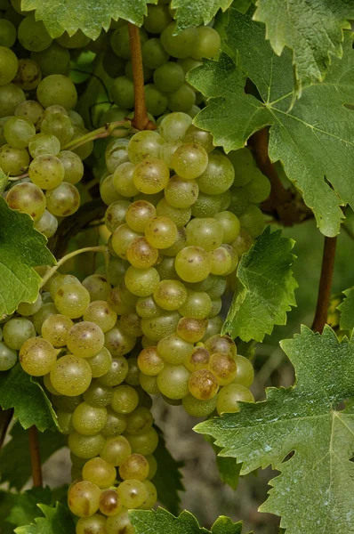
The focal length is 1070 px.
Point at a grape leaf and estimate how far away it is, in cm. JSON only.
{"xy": [262, 288], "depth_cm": 41.2}
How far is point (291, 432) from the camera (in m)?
0.390
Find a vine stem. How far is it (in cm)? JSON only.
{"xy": [138, 82], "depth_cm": 40.6}
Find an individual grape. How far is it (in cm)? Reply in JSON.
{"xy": [216, 174], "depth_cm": 39.3}
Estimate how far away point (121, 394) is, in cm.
41.4
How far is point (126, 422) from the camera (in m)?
0.424
